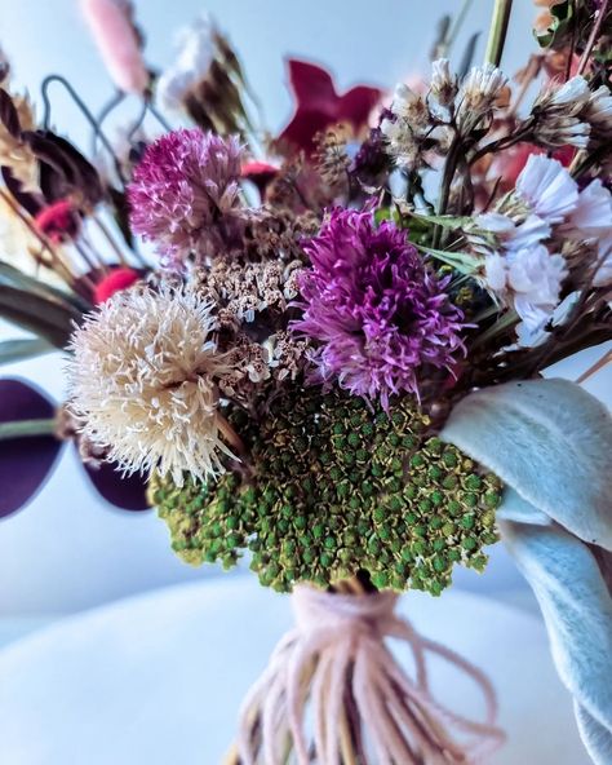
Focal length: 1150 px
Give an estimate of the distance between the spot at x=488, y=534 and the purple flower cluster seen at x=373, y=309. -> 0.061 metres.
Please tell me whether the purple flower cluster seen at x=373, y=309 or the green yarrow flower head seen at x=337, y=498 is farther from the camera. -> The green yarrow flower head.
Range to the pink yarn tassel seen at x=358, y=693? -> 0.282 metres.
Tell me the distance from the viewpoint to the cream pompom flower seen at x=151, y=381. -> 0.219 metres.
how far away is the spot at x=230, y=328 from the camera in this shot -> 0.230 metres.
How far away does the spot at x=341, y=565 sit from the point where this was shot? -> 0.247 metres.
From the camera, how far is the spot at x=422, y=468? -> 0.242 metres.
